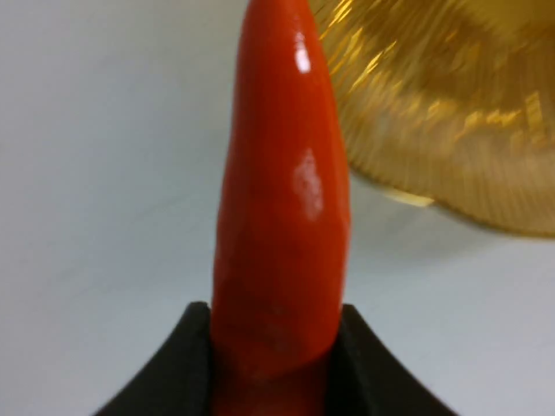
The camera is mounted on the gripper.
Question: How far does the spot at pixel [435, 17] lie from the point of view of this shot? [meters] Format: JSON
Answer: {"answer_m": 0.212}

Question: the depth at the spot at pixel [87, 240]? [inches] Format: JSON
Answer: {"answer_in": 10.9}

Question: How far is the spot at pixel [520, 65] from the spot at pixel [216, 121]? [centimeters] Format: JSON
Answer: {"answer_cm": 13.0}

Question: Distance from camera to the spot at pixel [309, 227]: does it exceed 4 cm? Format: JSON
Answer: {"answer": true}

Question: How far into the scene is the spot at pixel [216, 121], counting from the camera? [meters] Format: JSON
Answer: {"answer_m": 0.246}

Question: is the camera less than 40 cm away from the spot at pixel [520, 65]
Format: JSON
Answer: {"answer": true}

